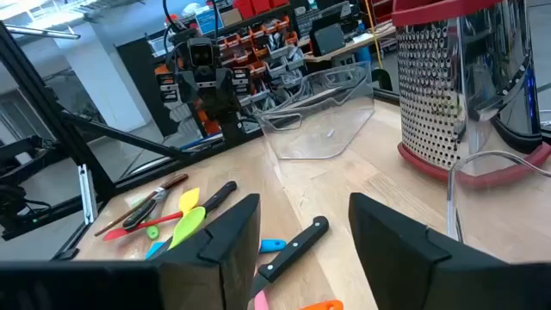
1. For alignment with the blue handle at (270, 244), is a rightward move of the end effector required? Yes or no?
No
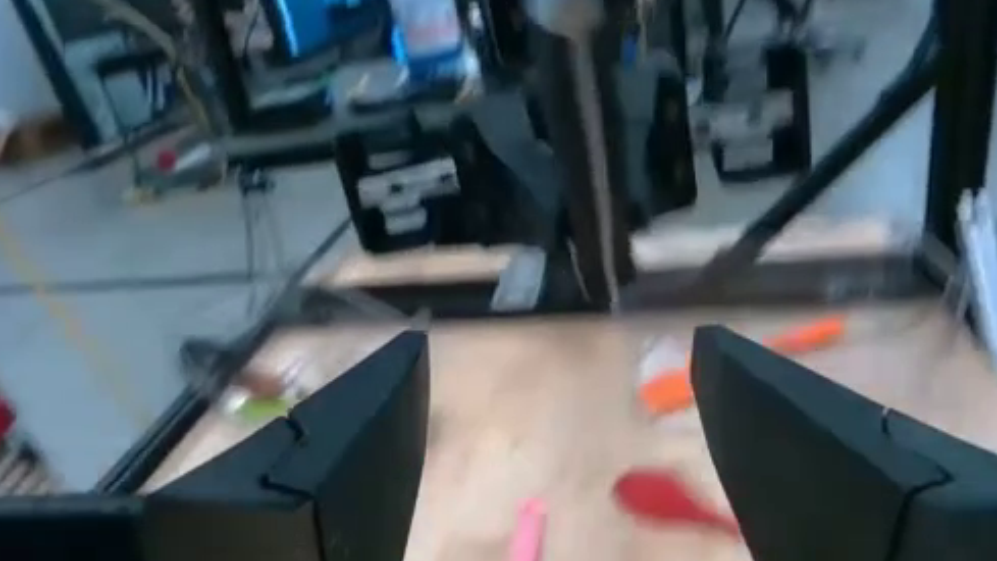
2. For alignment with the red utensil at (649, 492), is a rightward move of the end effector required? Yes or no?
Yes
